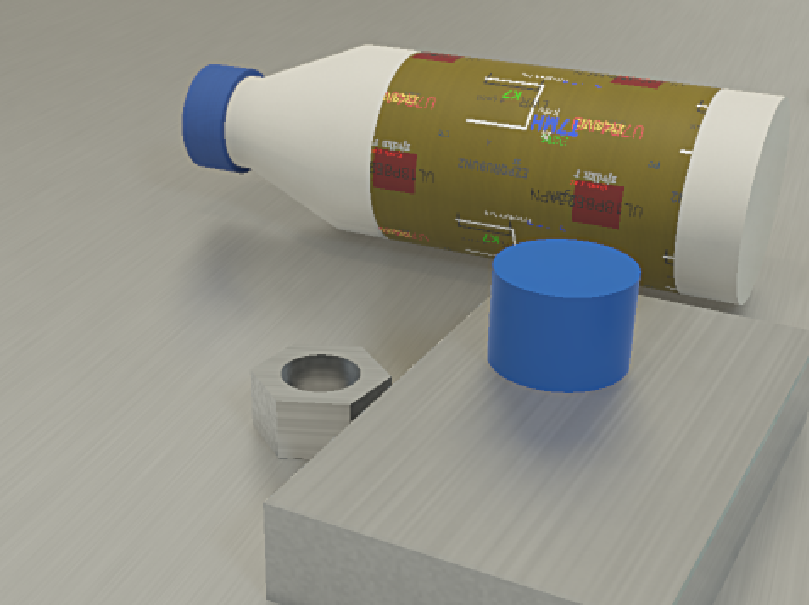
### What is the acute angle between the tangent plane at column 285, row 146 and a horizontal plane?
84°

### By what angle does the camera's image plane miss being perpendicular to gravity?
65°

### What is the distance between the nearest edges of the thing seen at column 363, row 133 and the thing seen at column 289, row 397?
6.9 centimeters

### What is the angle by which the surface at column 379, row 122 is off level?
59°

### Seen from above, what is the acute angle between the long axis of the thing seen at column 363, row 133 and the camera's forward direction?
66°

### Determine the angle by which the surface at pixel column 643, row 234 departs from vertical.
8°

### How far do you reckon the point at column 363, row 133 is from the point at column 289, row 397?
10.4 centimeters

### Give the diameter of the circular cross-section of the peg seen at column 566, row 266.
2.8 centimeters

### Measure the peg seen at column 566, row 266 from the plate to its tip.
2.0 centimeters

